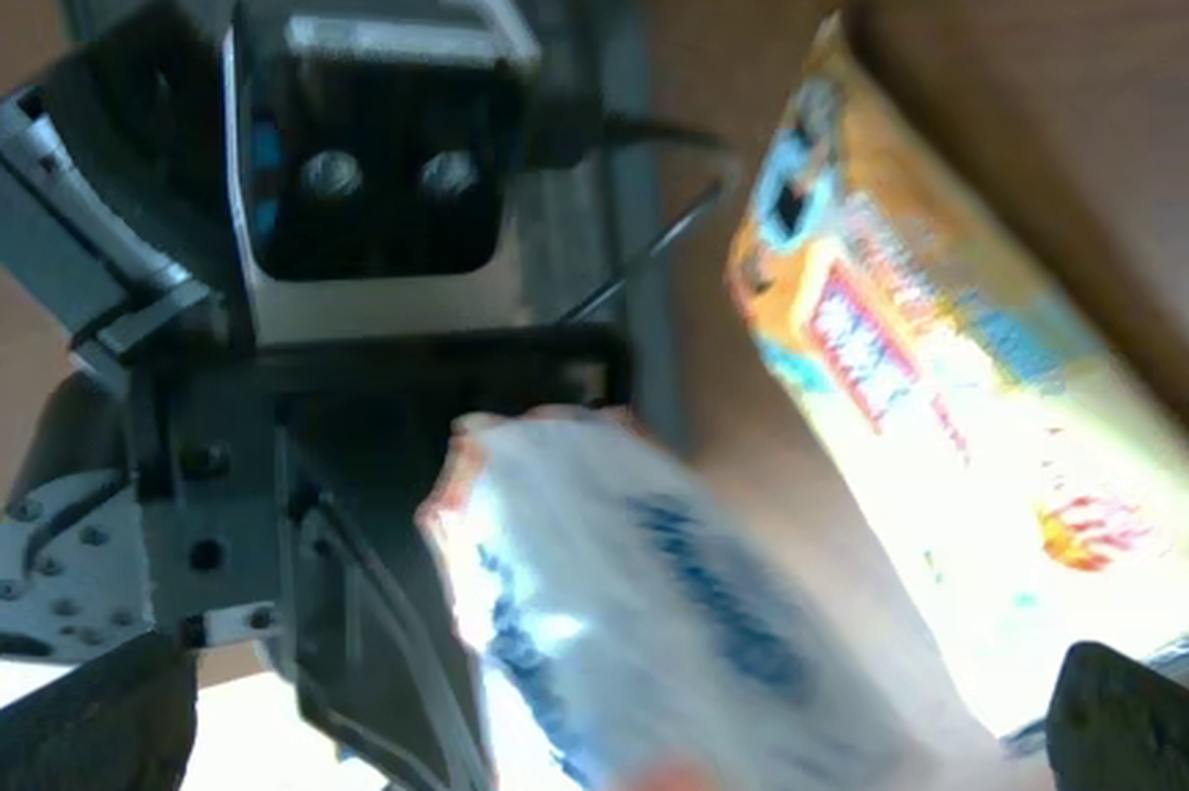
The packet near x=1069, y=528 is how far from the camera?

Estimated at 23.7 centimetres.

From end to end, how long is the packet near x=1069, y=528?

Probably 20.6 centimetres.

